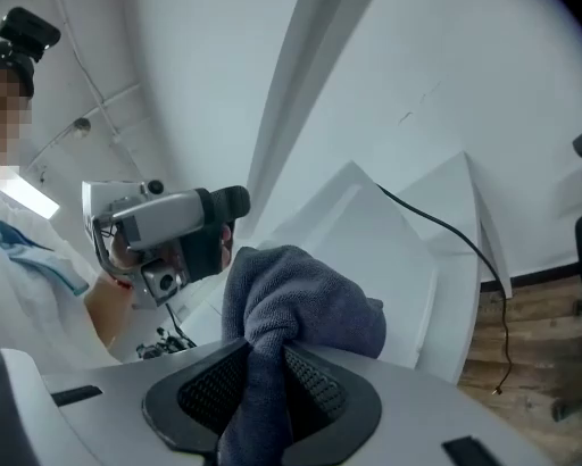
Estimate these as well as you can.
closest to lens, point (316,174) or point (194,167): Point (316,174)
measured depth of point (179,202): 94 millimeters
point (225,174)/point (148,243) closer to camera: Point (148,243)
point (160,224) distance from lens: 93 millimeters
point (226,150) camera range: 1143 millimeters
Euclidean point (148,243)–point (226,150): 1267 millimeters
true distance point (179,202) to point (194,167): 1982 millimeters
